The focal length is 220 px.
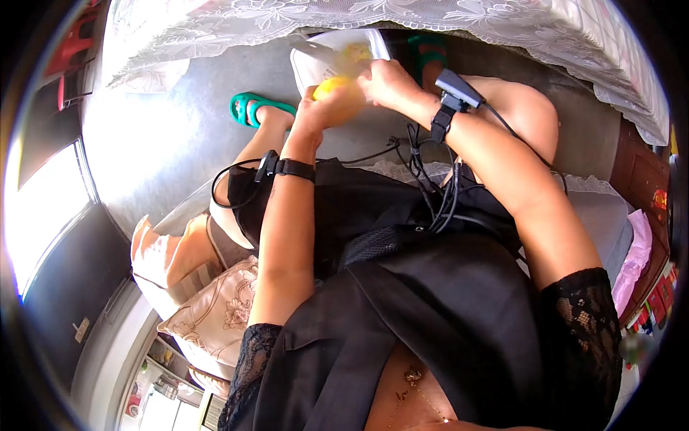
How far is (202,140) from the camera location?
0.797m

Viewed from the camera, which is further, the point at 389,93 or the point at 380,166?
the point at 380,166

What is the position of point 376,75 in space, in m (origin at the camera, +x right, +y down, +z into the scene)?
(0.042, -0.215, 0.295)

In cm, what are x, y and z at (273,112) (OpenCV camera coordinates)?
(-24.2, -32.4, 62.5)

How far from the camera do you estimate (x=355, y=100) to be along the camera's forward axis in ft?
1.243

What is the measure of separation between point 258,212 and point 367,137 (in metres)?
0.538

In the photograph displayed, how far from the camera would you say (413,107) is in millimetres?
280

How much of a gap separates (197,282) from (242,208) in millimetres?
296

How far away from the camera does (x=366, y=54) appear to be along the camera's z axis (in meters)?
0.506

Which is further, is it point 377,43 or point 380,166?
point 380,166

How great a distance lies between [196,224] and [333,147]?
0.552 meters

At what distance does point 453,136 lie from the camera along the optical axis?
0.261 m

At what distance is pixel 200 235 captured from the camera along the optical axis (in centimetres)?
45.0

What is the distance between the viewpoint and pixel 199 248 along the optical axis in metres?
0.453

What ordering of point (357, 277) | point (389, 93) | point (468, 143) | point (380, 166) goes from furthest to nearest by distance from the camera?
point (380, 166) → point (389, 93) → point (468, 143) → point (357, 277)

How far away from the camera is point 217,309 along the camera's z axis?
1.353ft

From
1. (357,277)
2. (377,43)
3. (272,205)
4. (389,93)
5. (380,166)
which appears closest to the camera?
(357,277)

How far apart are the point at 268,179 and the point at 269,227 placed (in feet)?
0.276

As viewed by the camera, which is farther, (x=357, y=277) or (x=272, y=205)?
(x=272, y=205)

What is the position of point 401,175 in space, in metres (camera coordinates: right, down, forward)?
(0.124, -0.090, 0.511)

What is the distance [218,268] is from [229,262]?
0.191 ft

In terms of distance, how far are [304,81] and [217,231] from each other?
16.76 inches

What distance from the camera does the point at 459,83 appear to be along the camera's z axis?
22.1cm
